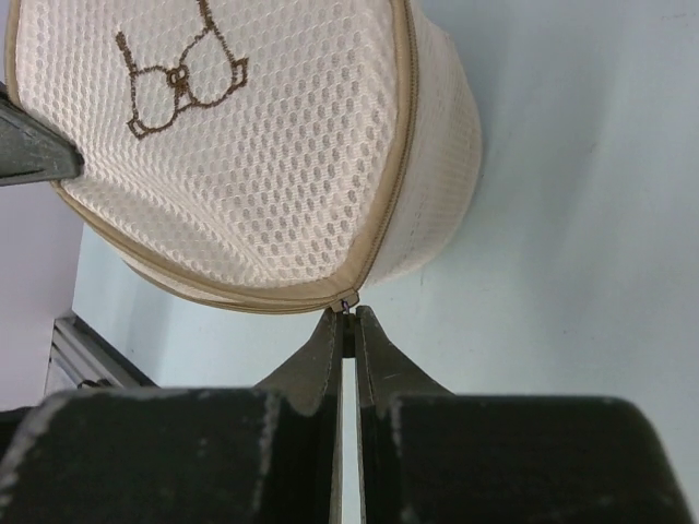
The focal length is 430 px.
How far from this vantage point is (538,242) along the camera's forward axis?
258mm

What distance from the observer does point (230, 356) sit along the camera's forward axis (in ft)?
1.412

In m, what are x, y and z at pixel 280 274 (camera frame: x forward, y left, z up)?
(0.152, 0.027, -0.003)

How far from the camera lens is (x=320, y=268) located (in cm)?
14.6

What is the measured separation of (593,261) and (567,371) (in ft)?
0.214

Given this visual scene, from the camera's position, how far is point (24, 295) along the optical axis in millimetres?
658

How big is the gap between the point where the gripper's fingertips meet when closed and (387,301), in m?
0.176

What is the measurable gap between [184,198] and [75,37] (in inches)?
3.20

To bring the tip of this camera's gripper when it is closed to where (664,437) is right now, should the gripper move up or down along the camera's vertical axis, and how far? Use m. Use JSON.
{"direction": "down", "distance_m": 0.072}

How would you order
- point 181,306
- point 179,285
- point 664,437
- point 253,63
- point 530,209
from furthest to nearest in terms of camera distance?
point 181,306
point 530,209
point 664,437
point 179,285
point 253,63

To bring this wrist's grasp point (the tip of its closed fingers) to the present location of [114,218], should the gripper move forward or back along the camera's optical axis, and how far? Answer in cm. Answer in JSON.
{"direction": "forward", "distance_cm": 2.7}

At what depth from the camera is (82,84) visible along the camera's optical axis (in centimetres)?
17.5

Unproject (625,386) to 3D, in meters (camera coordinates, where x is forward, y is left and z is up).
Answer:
(0.229, -0.147, -0.066)

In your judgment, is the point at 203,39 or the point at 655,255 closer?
the point at 203,39

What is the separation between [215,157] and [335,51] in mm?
57

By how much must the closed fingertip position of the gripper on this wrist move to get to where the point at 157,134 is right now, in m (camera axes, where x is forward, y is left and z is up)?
(0.016, 0.076, 0.068)

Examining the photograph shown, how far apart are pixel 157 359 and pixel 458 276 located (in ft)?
1.304

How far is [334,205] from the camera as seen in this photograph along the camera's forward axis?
141mm

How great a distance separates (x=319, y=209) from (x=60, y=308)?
74.2 cm

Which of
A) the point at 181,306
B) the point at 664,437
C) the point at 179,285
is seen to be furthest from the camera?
the point at 181,306

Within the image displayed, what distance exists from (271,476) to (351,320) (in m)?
0.090

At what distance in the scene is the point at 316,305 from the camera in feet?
0.485

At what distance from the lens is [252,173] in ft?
0.492

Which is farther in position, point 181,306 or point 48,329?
point 48,329

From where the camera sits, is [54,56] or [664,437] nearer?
[54,56]

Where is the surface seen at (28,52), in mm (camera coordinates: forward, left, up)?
(176, 136, 88)

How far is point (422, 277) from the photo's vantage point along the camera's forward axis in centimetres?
30.5
